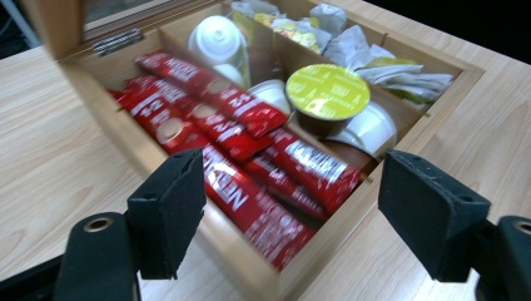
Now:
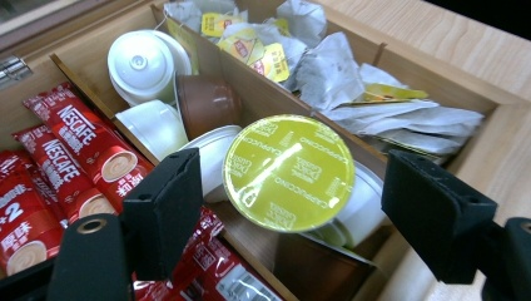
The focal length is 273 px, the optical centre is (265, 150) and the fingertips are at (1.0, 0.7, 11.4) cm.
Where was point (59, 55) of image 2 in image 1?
[162, 29]
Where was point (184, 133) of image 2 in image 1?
[249, 81]
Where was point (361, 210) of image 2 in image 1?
[371, 131]
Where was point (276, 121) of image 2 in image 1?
[318, 66]
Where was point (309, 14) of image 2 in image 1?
[334, 14]
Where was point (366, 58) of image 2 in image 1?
[374, 41]
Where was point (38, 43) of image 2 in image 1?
[151, 20]
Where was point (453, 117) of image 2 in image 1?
[433, 76]
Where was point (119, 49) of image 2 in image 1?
[205, 26]
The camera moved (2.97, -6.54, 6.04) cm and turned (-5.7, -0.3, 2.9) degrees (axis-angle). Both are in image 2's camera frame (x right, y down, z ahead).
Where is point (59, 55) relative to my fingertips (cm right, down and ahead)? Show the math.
Same point in image 1: (162, 29)
Lens distortion: small
Without the rotation = (162, 29) rotated by (5.7, 0.3, -2.9) degrees = (152, 1)
Parallax in x = 152 - 59 = 93 px
Pixels from centre = 152 - 265 = -113 px
Depth = (focal length × move right - pixels from centre × move ahead) / parallax = (273 × 2.97 - (-113) × 6.04) / 93 = (810.81 - (-682.52)) / 93 = 1493.33 / 93 = 16.1 cm
Right of the camera = (x - centre x) × depth / focal length = (59 - 265) × 16.1 / 273 = -12.1 cm
Down from the camera = (y - centre y) × depth / focal length = (55 - 150) × 16.1 / 273 = -5.6 cm
From the fingertips = (right, down, depth) - fingertips = (-12.1, -5.6, 16.1) - (1.0, 0.7, 11.4) = (-13.1, -6.3, 4.7) cm
Between the fingers? no
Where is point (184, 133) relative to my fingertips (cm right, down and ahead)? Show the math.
Same point in image 1: (249, 81)
Lens distortion: small
Without the rotation = (249, 81) rotated by (5.7, 0.3, -2.9) degrees = (246, 52)
Parallax in y = 52 - 133 = -81 px
Pixels from centre = 52 - 150 = -98 px
Depth = (focal length × move down - pixels from centre × move ahead) / parallax = (273 × (-6.54) - (-98) × 6.04) / (-81) = (-1785.42 - (-591.92)) / (-81) = -1193.5 / (-81) = 14.7 cm
Right of the camera = (x - centre x) × depth / focal length = (184 - 265) × 14.7 / 273 = -4.4 cm
Down from the camera = (y - centre y) × depth / focal length = (133 - 150) × 14.7 / 273 = -0.9 cm
From the fingertips = (right, down, depth) - fingertips = (-4.4, -0.9, 14.7) - (1.0, 0.7, 11.4) = (-5.4, -1.6, 3.3) cm
Between the fingers? no
